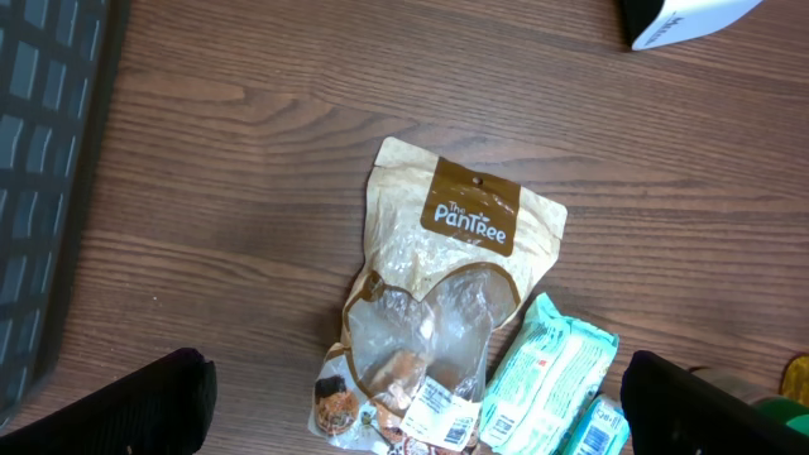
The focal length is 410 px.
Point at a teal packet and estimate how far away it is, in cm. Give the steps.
Location: (551, 370)
Opposite edges: (501, 362), (581, 405)
Size in the image = sqrt((581 - 501)^2 + (405 - 362)^2) = 91 px
True size ≈ 6.8 cm
Depth = focal length * true size / size in the image = 410 * 6.8 / 91 = 30.6 cm
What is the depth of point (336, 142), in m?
0.310
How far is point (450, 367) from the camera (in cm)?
28.9
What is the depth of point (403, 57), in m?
0.314
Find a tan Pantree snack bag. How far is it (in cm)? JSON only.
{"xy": [464, 231], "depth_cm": 28.5}
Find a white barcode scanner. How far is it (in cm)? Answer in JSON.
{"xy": [664, 20], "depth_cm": 28.7}
